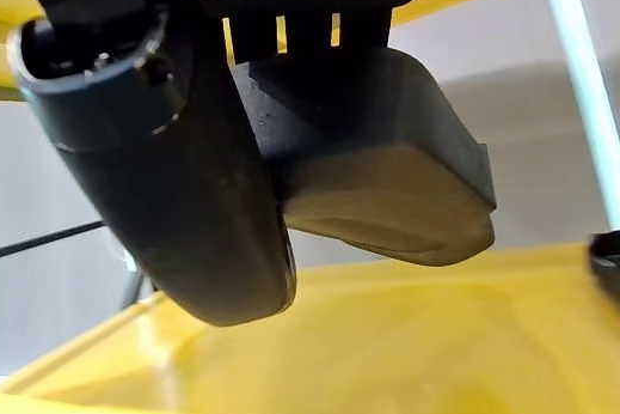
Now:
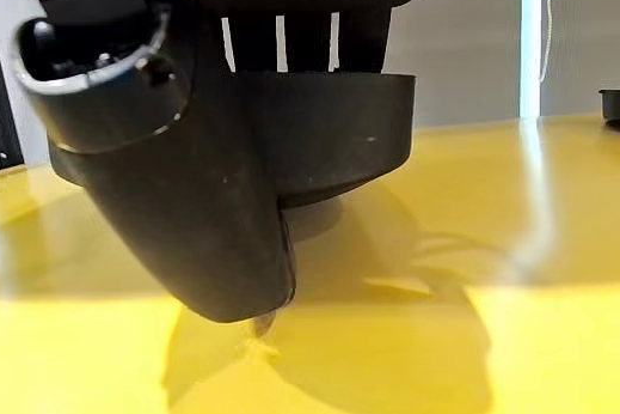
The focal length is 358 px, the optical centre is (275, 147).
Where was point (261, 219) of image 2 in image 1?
on the gripper
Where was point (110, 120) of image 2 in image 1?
on the gripper
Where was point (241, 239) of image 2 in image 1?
on the gripper
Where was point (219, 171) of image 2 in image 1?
on the gripper
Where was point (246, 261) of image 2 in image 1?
on the gripper
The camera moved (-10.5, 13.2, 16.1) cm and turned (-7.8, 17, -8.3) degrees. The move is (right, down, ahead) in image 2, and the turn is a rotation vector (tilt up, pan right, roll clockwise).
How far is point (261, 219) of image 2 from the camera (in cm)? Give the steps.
Match in image 1: it moves with the camera, so can't triangulate
Depth: about 7.0 cm
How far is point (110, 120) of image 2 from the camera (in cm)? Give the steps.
Match in image 1: it moves with the camera, so can't triangulate
Depth: about 5.1 cm
